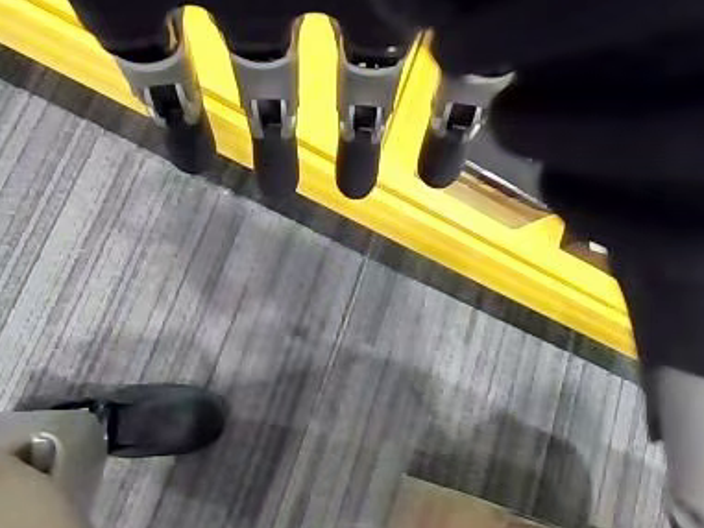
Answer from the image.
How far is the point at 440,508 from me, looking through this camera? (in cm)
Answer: about 56.8 cm
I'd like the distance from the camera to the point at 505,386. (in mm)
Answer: about 742 mm
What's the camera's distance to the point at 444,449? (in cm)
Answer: about 69.9 cm
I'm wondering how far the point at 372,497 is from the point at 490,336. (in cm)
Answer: about 25.2 cm
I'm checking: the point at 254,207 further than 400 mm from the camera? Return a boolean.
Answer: true
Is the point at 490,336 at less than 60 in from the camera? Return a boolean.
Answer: true
